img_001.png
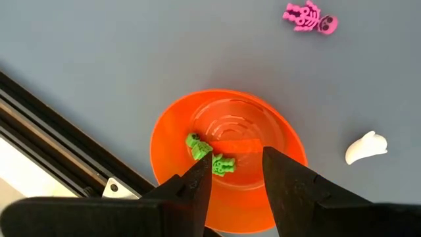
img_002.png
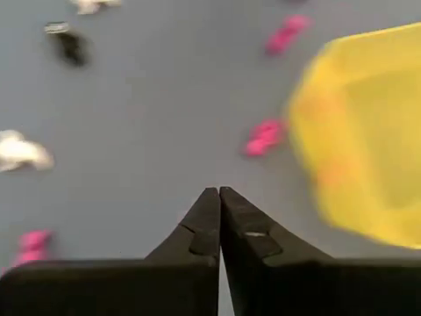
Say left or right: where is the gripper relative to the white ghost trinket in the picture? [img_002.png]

right

